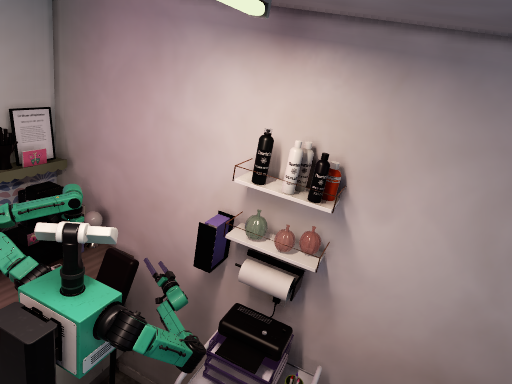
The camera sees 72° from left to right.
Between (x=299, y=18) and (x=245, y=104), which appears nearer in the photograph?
(x=299, y=18)

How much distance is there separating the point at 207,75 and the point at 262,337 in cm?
114.3

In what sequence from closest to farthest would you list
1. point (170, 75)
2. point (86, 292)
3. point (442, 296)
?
point (86, 292)
point (442, 296)
point (170, 75)

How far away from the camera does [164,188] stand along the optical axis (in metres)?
1.80

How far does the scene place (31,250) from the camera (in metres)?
1.77

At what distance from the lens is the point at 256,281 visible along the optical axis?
1516mm

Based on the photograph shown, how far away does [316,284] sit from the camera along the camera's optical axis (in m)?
1.59

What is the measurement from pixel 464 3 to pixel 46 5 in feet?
6.17

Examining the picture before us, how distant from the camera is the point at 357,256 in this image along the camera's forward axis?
1474 millimetres

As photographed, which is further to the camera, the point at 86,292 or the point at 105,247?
the point at 105,247

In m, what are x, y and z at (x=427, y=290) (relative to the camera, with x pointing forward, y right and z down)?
(1.392, 0.679, 0.390)

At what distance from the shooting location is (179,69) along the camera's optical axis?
1.59 metres

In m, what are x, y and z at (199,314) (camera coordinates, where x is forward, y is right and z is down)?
(1.931, -0.310, 0.673)

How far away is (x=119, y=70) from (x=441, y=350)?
1.91m

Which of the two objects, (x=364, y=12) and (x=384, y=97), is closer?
(x=364, y=12)

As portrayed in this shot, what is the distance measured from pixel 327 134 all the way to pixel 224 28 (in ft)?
2.01

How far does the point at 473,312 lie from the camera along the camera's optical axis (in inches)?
52.86

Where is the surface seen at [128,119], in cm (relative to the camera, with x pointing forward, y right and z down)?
(178.3, -64.7, -36.8)

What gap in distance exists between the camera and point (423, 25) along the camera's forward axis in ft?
3.85

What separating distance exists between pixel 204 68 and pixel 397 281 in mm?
1214

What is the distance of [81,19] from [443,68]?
65.19 inches

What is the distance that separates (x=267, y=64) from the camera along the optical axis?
4.660 feet

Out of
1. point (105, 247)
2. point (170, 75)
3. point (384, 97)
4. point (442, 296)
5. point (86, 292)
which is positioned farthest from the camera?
point (105, 247)
